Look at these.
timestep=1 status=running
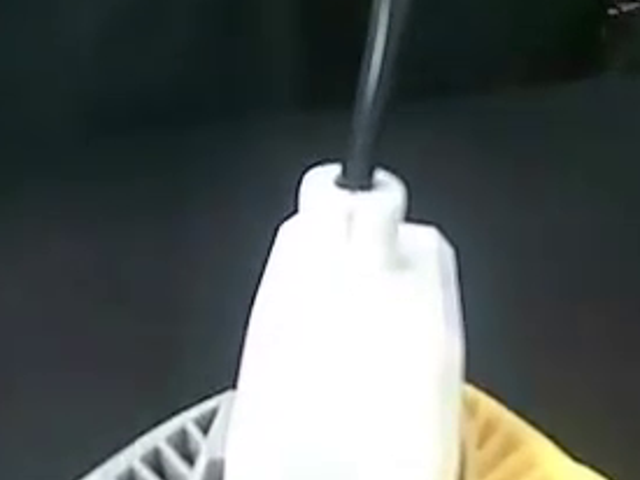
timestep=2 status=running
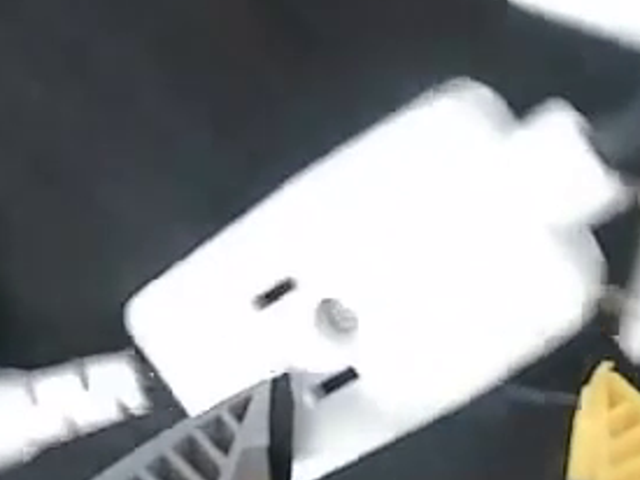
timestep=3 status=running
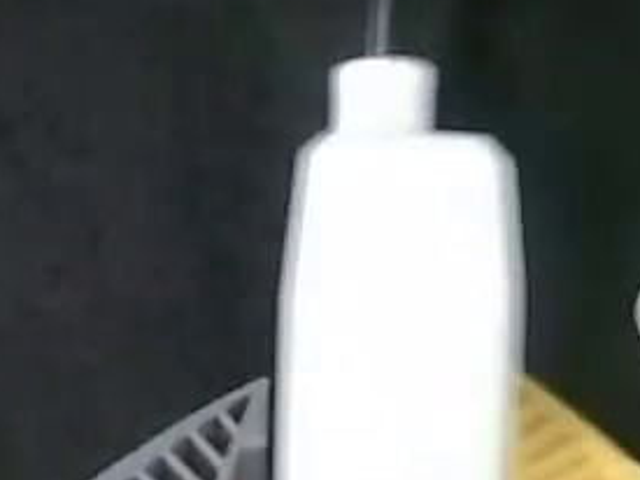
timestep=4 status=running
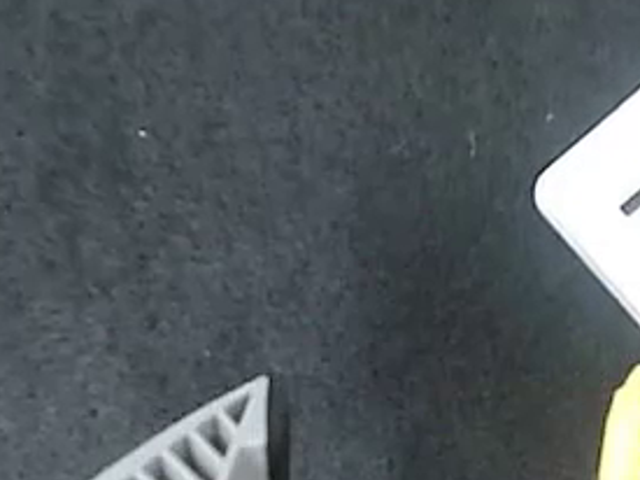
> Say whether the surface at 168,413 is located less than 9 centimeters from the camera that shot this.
no
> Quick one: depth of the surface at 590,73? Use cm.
14 centimeters
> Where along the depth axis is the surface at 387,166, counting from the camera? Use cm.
14 centimeters
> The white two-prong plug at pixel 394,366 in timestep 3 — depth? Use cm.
10 centimeters
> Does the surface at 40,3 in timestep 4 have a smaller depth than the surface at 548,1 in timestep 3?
no
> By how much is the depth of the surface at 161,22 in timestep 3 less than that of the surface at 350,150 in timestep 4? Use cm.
3 centimeters
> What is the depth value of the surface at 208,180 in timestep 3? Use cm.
12 centimeters
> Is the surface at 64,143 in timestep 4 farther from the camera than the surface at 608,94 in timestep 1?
no
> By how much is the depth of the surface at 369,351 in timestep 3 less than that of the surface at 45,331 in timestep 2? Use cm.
4 centimeters
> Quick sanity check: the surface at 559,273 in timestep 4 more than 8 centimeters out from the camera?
yes
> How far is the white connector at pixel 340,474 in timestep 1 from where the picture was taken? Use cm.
11 centimeters
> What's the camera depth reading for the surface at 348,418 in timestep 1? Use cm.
11 centimeters
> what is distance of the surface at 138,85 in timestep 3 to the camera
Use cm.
12 centimeters
